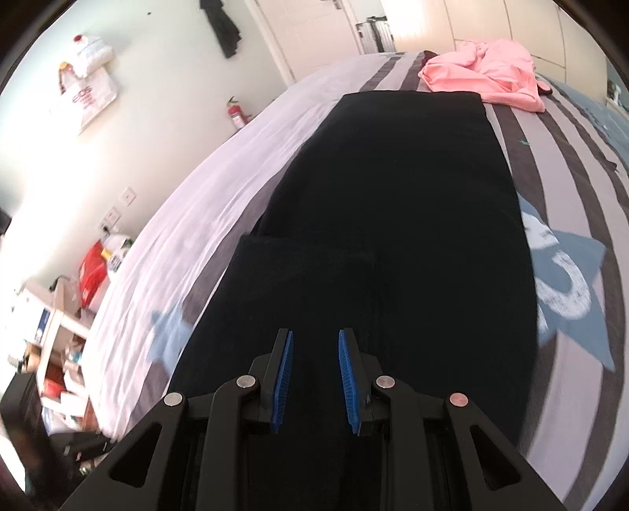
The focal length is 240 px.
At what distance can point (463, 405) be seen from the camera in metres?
0.059

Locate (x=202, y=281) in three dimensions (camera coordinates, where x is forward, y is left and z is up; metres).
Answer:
(0.245, 0.122, -0.012)

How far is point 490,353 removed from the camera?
4.72 inches

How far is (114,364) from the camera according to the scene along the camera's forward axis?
0.229 meters

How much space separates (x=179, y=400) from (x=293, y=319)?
11.1 cm

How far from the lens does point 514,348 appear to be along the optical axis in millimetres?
114

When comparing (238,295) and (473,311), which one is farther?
(238,295)

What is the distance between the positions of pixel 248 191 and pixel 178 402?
30.0 cm

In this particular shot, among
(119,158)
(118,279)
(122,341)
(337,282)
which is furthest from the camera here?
(119,158)

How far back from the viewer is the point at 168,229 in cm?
34.7

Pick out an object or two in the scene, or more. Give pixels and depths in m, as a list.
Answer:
- garment (393,220): 0.200 m

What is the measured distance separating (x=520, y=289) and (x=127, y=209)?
1850mm

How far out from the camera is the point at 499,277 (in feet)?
0.468

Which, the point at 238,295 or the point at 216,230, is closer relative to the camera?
the point at 238,295

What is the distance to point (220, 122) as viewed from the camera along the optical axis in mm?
1649

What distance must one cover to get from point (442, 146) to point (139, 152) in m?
1.786

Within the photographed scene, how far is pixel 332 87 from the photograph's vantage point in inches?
20.38

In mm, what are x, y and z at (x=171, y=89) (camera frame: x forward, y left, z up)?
(1195, 1075, 1365)
